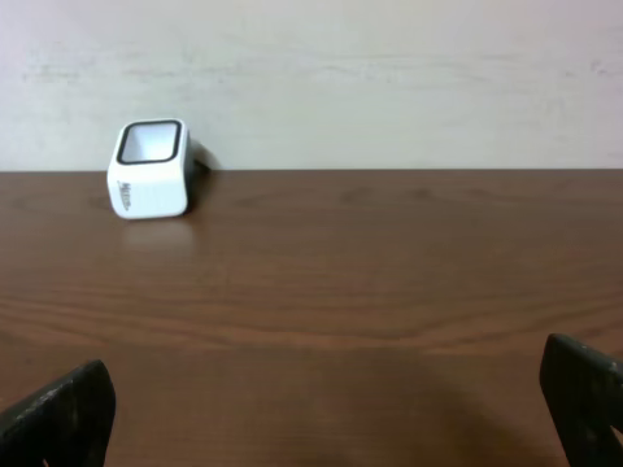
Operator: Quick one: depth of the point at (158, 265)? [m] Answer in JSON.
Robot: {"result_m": 0.416}
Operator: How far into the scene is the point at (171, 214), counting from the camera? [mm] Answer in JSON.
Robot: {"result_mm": 502}
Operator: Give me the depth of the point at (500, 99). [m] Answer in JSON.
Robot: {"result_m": 0.530}
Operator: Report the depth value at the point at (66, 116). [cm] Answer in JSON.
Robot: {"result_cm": 60.0}
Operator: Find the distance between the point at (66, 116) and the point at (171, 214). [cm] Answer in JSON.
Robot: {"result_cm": 25.5}
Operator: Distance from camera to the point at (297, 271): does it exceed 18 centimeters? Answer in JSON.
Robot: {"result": true}
